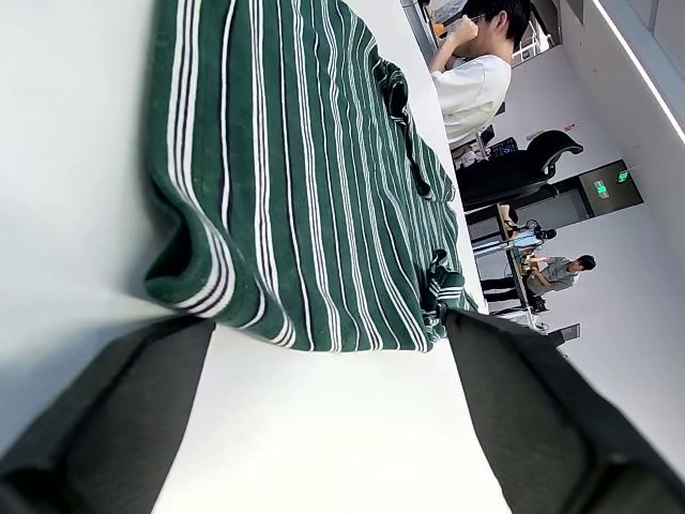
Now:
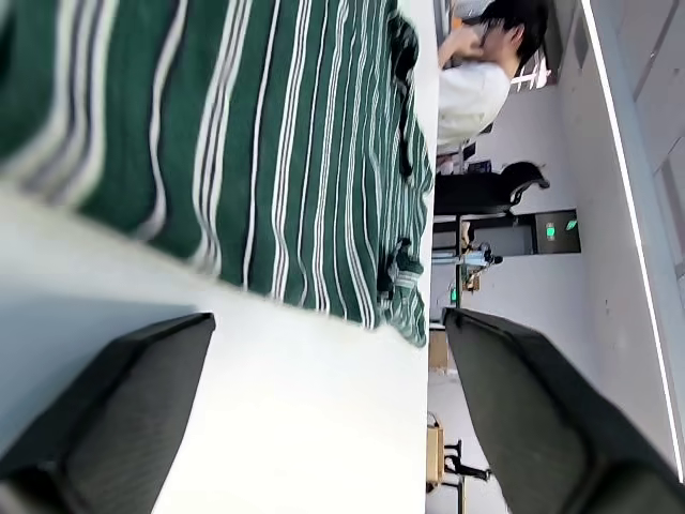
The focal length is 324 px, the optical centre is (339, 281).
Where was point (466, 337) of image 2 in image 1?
on the gripper
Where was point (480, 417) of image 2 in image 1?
on the gripper
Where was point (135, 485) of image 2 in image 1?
on the gripper
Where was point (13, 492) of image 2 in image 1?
on the gripper
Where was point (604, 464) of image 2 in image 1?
on the gripper
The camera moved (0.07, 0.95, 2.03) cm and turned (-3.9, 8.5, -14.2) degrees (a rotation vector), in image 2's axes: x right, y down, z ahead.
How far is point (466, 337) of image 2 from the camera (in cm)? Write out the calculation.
Same point in image 1: it moves with the camera, so can't triangulate
Depth ≈ 9.0 cm
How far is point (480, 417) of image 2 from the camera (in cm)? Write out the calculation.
Same point in image 1: it moves with the camera, so can't triangulate
Depth ≈ 8.3 cm
